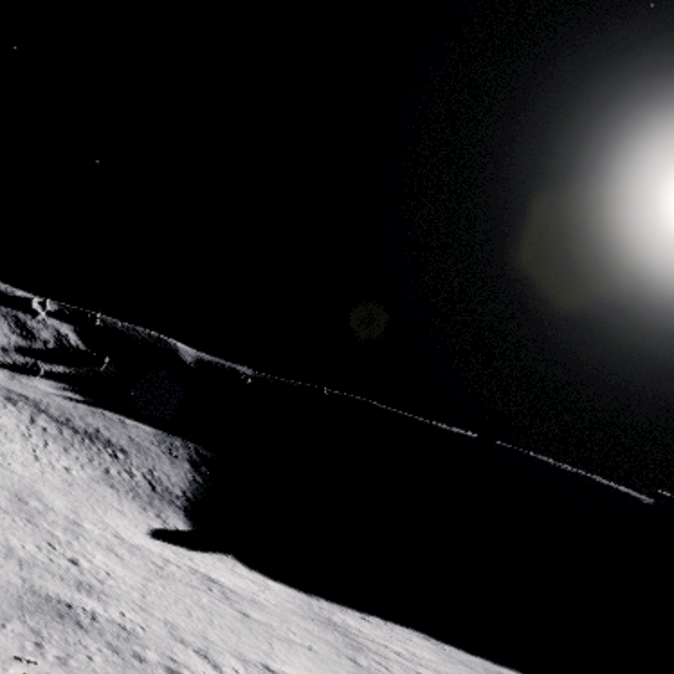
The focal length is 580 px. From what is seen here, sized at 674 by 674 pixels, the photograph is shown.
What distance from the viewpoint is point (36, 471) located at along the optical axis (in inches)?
1810

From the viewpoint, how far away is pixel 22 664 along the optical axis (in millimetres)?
15276

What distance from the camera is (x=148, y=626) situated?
23.6 meters

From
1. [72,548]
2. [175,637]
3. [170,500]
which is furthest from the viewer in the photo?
[170,500]

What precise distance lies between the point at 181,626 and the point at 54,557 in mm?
7589

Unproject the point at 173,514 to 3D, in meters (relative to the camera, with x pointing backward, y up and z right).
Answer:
(-55.98, -18.04, -16.62)

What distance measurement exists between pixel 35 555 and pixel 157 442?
49496 mm

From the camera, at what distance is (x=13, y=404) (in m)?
61.5

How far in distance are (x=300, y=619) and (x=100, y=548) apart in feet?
45.3

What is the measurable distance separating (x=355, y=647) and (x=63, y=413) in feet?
161

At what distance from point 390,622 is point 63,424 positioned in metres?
41.6

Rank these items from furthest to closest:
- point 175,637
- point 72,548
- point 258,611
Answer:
point 258,611
point 72,548
point 175,637

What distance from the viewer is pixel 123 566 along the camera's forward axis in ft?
103

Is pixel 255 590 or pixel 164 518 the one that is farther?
pixel 164 518

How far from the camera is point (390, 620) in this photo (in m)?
47.5

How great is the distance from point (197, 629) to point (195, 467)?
158ft

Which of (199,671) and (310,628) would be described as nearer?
(199,671)

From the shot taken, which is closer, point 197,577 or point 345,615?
point 197,577

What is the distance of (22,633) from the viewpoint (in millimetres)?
17905

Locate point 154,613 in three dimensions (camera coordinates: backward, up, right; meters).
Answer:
(-25.47, -12.86, -8.54)

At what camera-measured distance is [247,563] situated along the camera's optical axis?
168ft

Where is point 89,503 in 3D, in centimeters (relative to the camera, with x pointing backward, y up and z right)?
(-4565, -1404, -2079)

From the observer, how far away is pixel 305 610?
4148cm
